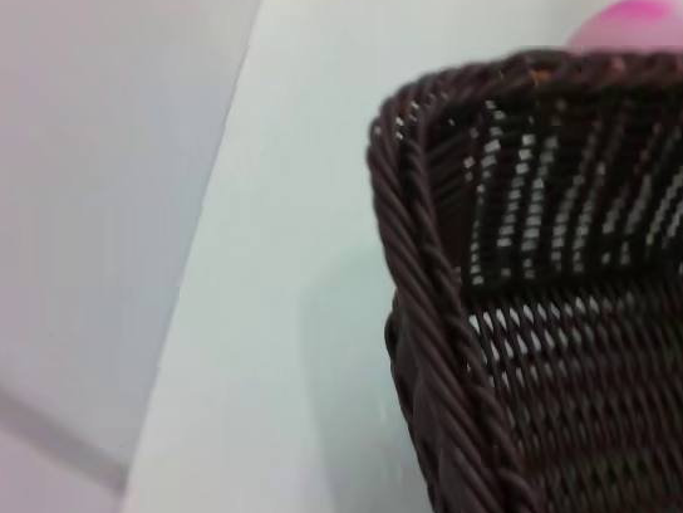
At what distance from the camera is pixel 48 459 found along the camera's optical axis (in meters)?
0.347

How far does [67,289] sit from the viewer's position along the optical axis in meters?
0.365

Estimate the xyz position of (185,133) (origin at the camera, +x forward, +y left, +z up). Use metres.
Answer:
(0.463, 0.094, 0.074)

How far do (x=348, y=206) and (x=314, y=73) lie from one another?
0.104m

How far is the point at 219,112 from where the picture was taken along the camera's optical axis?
49.9 centimetres

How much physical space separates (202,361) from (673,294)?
0.845 feet

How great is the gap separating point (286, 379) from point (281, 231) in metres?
0.091

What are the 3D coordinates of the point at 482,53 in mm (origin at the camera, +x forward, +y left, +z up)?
(507, -92, 133)

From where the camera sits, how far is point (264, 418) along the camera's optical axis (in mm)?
401

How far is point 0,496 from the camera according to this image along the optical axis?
1.053 feet

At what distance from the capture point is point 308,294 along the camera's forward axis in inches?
17.03

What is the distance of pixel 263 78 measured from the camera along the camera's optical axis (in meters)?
0.510

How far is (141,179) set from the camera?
0.423 m

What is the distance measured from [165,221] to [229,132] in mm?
85

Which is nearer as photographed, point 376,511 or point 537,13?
point 376,511

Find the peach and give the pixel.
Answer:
(640, 22)
